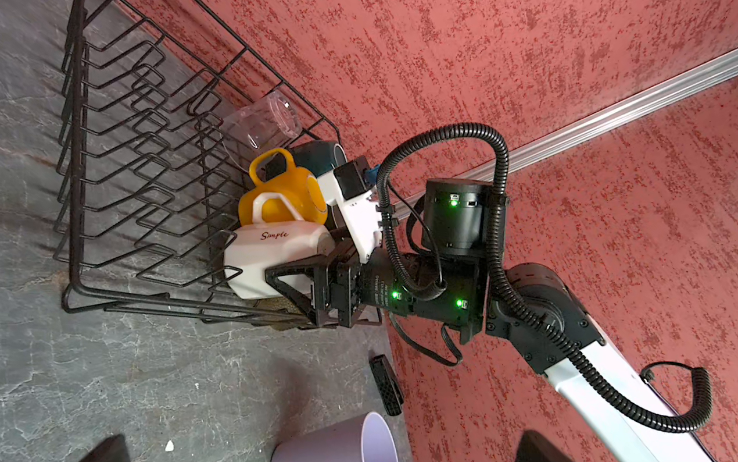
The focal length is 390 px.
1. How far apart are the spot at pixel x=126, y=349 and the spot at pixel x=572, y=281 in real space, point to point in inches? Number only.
32.6
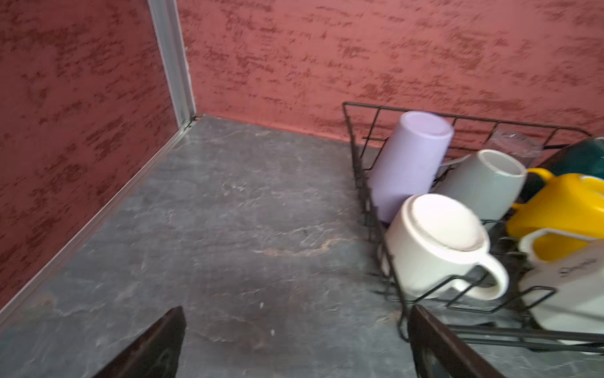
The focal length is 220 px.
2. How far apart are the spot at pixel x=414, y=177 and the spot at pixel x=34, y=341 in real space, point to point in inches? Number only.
16.7
